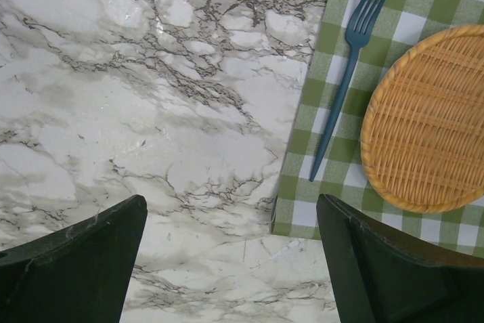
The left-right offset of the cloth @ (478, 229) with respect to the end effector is 10.9 in to the right.
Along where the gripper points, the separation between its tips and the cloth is 2.9 in.
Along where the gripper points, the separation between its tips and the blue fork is 6.9 in.
